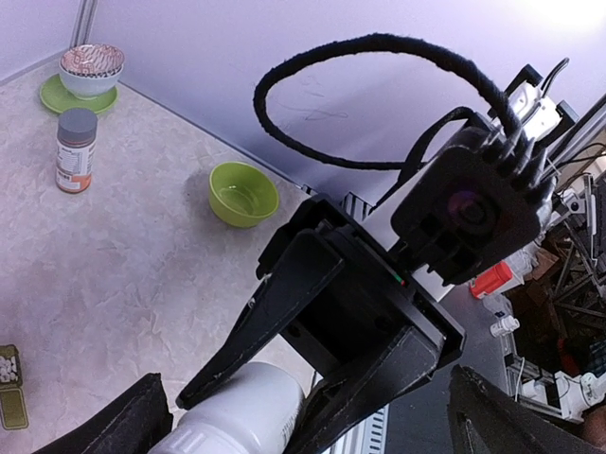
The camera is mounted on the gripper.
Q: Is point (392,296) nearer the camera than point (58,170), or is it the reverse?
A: Point (392,296) sits closer.
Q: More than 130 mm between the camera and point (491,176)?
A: no
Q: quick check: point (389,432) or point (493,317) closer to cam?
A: Point (389,432) is closest.
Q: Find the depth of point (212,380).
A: 94 mm, roughly.
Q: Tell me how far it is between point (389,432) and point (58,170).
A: approx 576 mm
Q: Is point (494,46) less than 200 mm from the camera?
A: no
